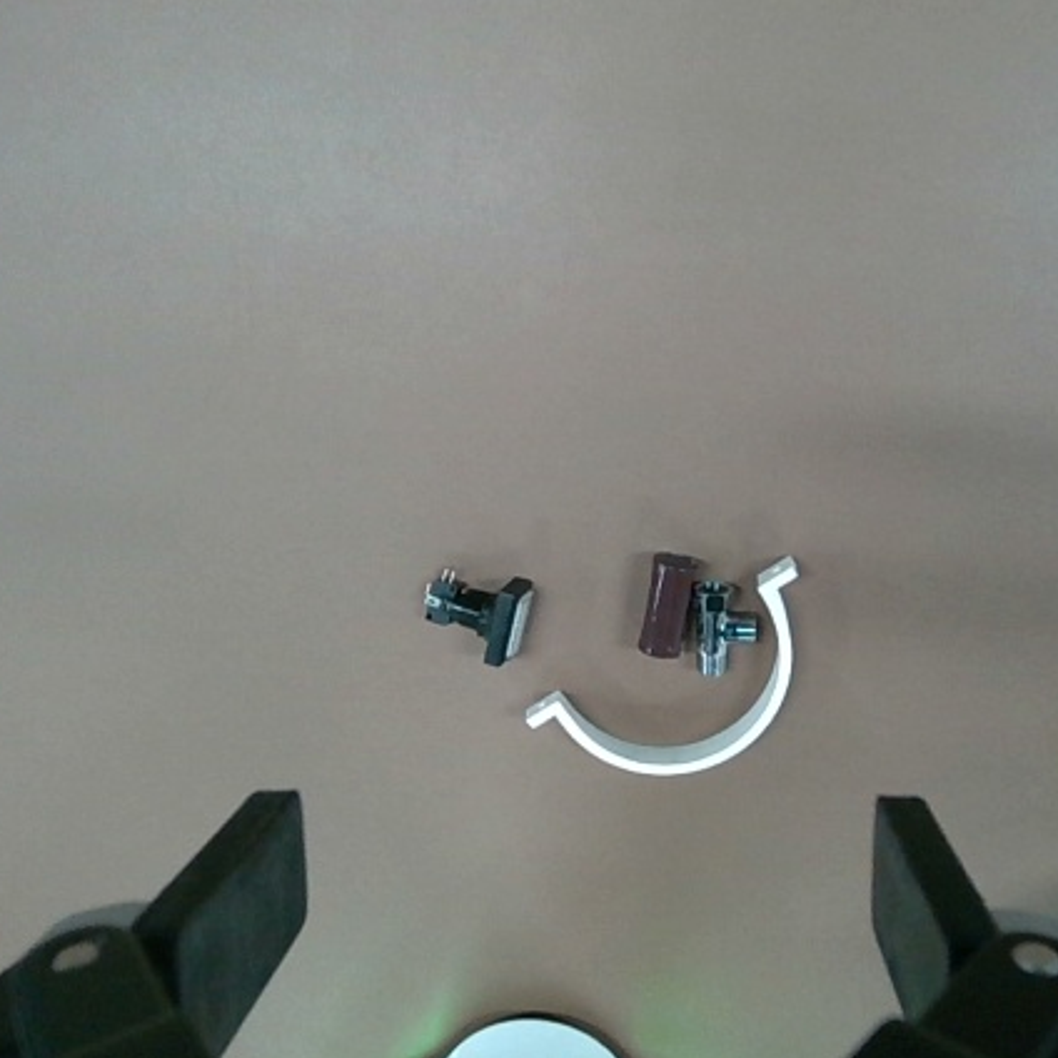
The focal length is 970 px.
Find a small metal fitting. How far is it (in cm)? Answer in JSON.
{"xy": [495, 612], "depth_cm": 59.8}
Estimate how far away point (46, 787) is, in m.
0.661
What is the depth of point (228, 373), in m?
0.598
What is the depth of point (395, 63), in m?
0.557
